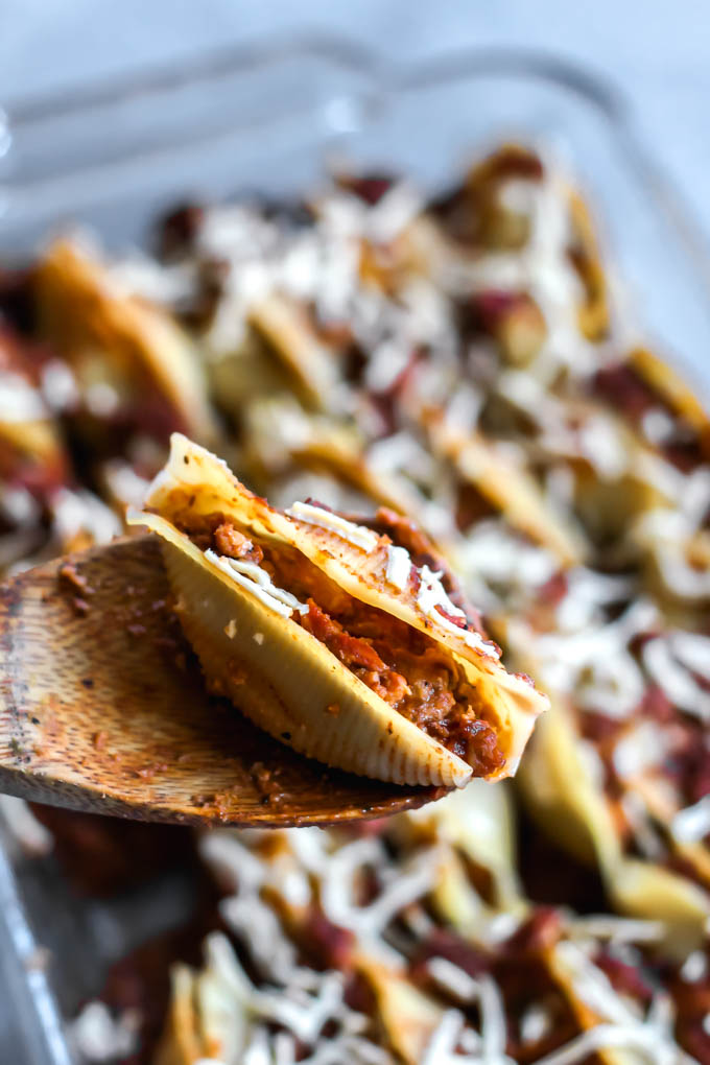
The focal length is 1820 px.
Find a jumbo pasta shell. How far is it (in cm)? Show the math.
Location: (304, 660)
Endpoints: (150, 497), (501, 776)
Span in pixels = √((501 - 150)² + (776 - 497)²) = 448 px
Real span ≈ 5.8 cm
Depth = focal length · real span / span in pixels = 1820 · 5.8 / 448 = 23.6 cm
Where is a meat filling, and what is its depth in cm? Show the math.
Location: (372, 645)
Endpoints: (189, 515), (502, 754)
Span in pixels = √((502 - 189)² + (754 - 515)²) = 394 px
Real span ≈ 5.1 cm
Depth = focal length · real span / span in pixels = 1820 · 5.1 / 394 = 23.6 cm
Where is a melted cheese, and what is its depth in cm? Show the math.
Location: (335, 525)
Endpoints: (290, 506), (377, 543)
Span in pixels = √((377 - 290)² + (543 - 506)²) = 95 px
Real span ≈ 1.2 cm
Depth = focal length · real span / span in pixels = 1820 · 1.2 / 95 = 23.0 cm
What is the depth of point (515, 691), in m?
0.23
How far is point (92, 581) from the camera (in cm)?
25.8
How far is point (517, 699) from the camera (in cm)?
23.1
